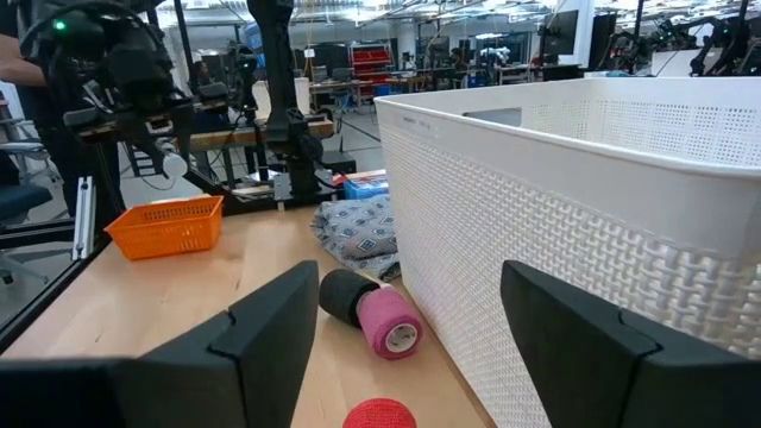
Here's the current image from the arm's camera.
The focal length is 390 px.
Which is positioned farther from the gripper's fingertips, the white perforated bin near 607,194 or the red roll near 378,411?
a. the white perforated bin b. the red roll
b.
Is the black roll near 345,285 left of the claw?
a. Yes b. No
a.
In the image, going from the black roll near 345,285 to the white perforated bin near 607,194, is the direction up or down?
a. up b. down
a.
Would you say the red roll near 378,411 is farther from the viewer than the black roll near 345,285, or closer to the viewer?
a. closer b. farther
a.
